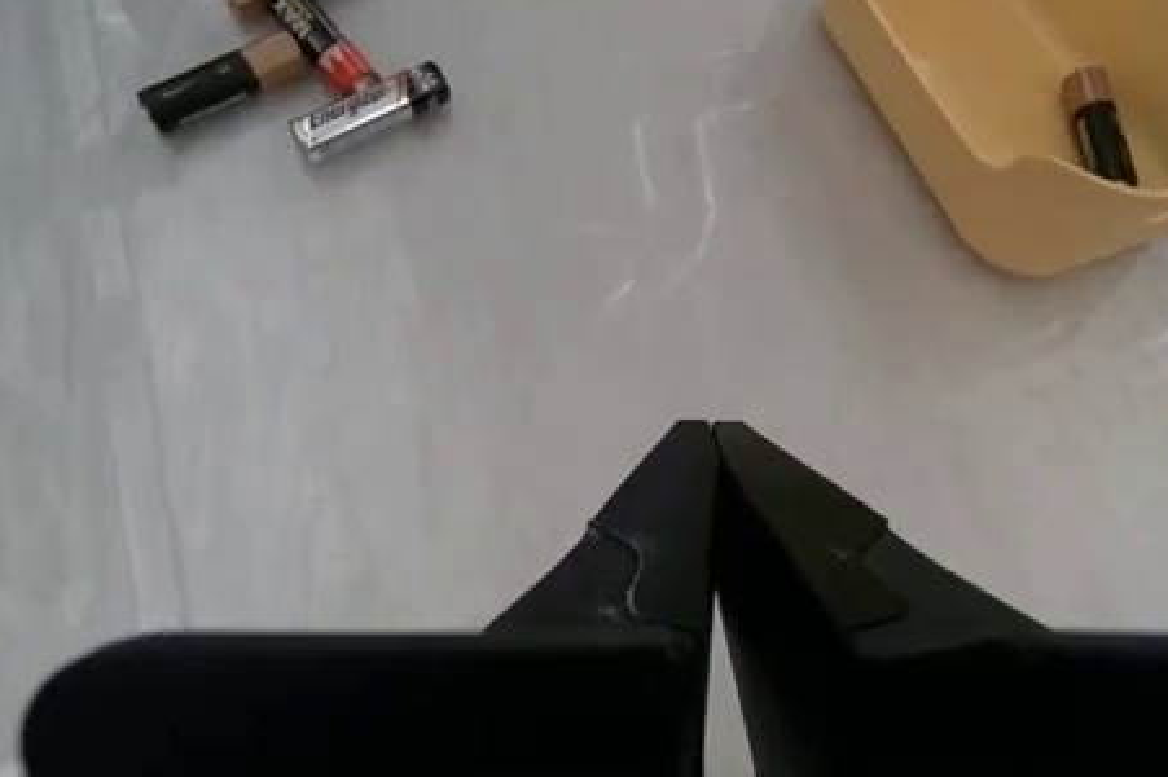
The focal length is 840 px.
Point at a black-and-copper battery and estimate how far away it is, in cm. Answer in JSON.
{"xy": [260, 66], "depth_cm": 25.8}
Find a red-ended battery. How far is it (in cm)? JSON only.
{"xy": [327, 50], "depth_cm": 26.3}
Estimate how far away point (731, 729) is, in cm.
19.5
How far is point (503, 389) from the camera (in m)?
0.23
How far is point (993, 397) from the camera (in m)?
0.24
